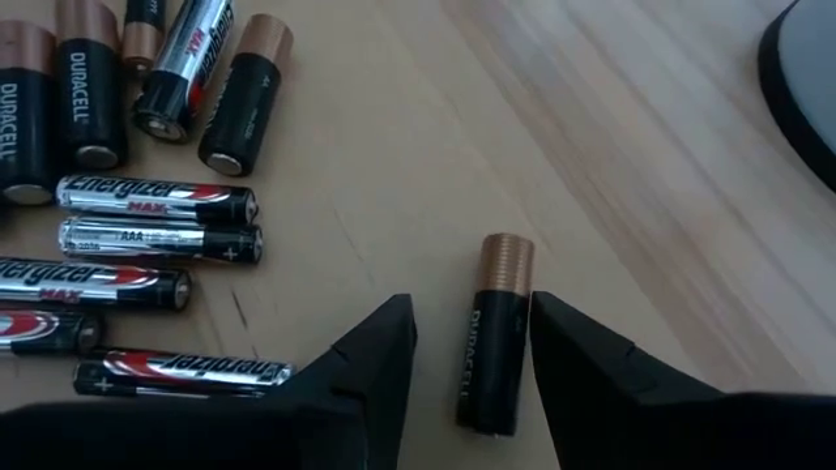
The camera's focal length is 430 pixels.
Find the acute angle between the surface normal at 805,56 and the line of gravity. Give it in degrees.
26 degrees
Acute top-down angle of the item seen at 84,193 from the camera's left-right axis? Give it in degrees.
0 degrees
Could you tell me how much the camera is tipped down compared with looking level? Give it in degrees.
66 degrees
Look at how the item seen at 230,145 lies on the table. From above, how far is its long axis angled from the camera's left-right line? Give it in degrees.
82 degrees
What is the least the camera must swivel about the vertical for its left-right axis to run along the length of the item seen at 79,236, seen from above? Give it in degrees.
2 degrees
